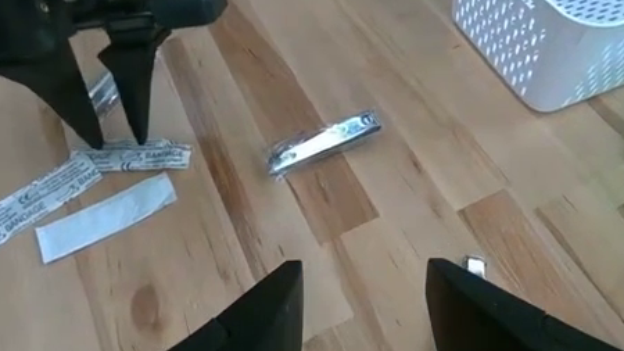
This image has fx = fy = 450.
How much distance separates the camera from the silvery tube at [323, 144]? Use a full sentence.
The silvery tube at [323, 144] lies at roughly 30.6 centimeters from the camera.
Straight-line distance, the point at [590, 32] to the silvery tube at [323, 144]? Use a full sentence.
The distance from the point at [590, 32] to the silvery tube at [323, 144] is 16.8 centimeters.
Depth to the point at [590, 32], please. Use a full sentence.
The point at [590, 32] appears at a camera distance of 24.5 centimeters.
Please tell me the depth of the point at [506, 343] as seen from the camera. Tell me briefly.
The depth of the point at [506, 343] is 6.6 centimeters.
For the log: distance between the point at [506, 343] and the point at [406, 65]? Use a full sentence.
Measured point to point, the point at [506, 343] and the point at [406, 65] are 31.1 centimeters apart.
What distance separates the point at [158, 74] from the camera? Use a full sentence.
Looking through the camera, the point at [158, 74] is about 36.8 centimeters away.
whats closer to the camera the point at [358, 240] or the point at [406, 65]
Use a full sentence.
Depth-wise, of the point at [358, 240] and the point at [406, 65], the nearer is the point at [358, 240].
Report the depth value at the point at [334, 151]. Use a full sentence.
The range from the camera to the point at [334, 151] is 31.4 centimeters.
